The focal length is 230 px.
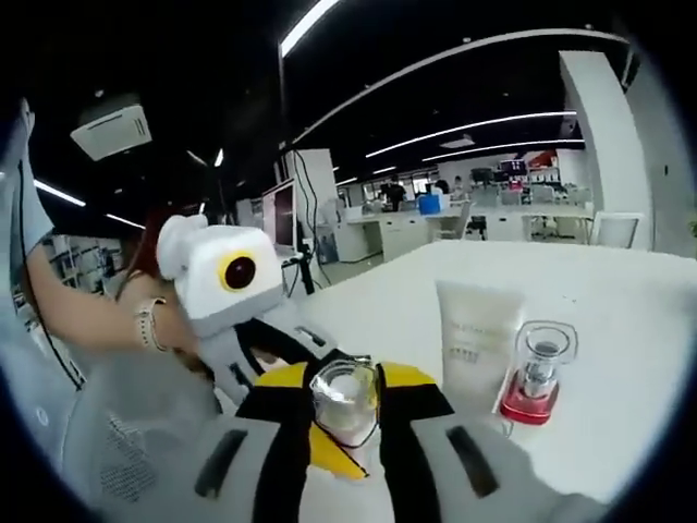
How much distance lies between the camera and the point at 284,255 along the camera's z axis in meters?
0.726

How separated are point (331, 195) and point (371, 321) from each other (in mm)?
4188

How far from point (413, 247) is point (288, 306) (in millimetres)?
2874

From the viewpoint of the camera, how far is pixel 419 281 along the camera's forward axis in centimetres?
65.3

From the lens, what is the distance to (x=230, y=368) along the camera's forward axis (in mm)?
118

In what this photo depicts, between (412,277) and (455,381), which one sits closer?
(455,381)

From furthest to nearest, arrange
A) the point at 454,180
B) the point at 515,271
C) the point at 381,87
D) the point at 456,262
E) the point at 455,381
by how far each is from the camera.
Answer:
the point at 454,180 → the point at 381,87 → the point at 456,262 → the point at 515,271 → the point at 455,381

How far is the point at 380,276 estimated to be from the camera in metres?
0.773

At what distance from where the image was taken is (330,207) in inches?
159.19

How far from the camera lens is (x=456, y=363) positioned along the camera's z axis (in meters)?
0.129

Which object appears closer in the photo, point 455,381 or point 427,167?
point 455,381

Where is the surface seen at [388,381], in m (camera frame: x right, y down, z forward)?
(0.018, 0.052, 0.088)

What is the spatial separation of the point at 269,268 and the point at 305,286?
0.773 m

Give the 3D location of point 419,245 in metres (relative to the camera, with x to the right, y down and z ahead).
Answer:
(0.939, -0.201, 2.810)

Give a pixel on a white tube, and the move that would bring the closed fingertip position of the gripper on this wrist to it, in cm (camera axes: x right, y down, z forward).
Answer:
(476,340), offset (6.8, -0.8, -1.1)

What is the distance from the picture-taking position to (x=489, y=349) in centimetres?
11.0

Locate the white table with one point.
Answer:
(610, 294)

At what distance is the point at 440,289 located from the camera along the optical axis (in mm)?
137

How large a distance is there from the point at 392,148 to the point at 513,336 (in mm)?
5618
